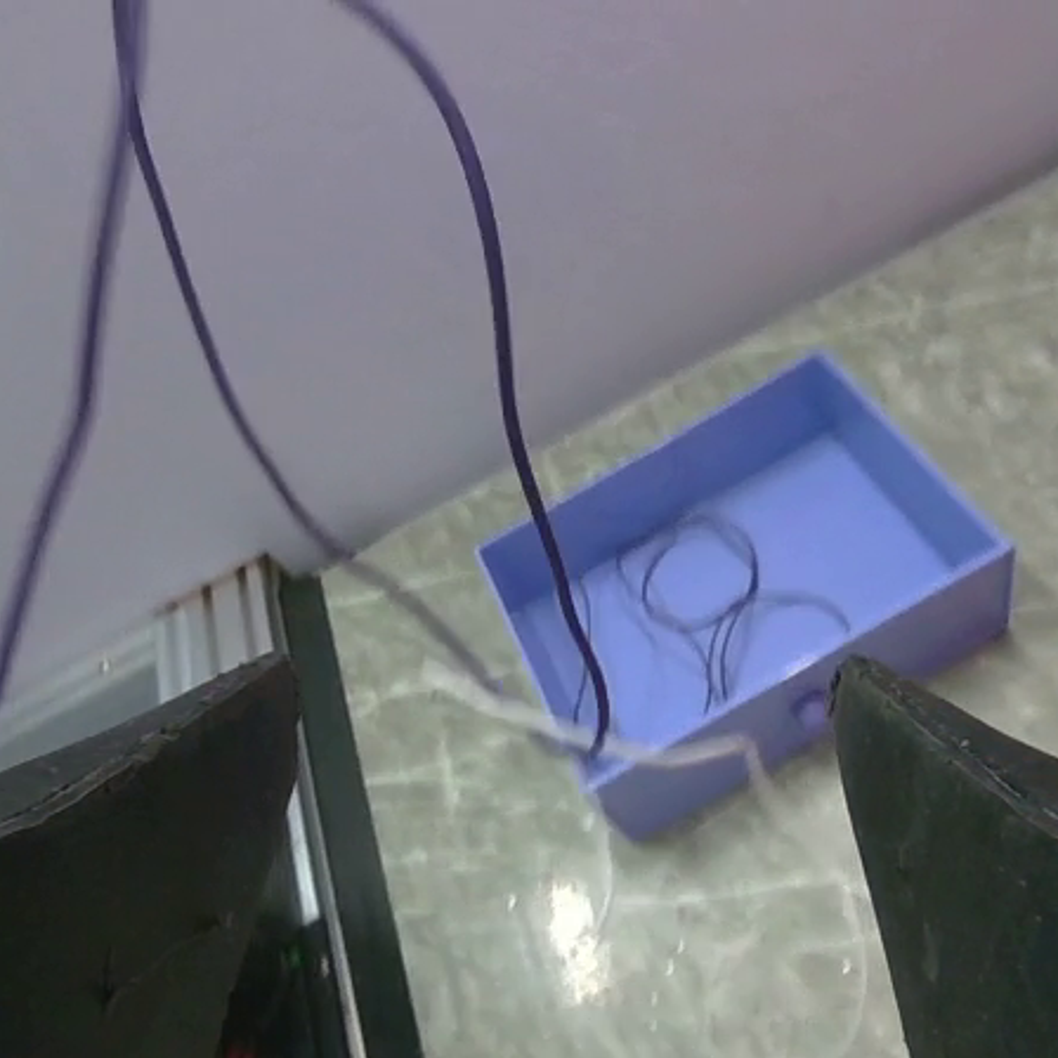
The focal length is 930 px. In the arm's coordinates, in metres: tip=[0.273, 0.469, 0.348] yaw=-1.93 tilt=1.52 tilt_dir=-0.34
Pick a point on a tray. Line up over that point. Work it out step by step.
Tray: pixel (934, 603)
Where the gripper would land: (837, 1037)
Error right in the picture ≈ 0.076 m
Error up in the picture ≈ 0.164 m
Picture right, in the arm's axes = (cos(yaw), sin(yaw)) = (cos(-1.93), sin(-1.93)) = (-0.352, -0.936)
Picture up, in the arm's axes = (-sin(yaw), cos(yaw)) = (0.936, -0.352)
Move = error right × picture right + error up × picture up = 0.076 × (-0.352, -0.936) + 0.164 × (0.936, -0.352) = (0.127, -0.129) m
New position = tip + move = (0.273, 0.469) + (0.127, -0.129) = (0.400, 0.340) m
Distance to move = √(0.127² + (-0.129)²) = 0.181 m
Lined up to begin with (within 0.02 m)? 0.181 ≥ 0.02, so no
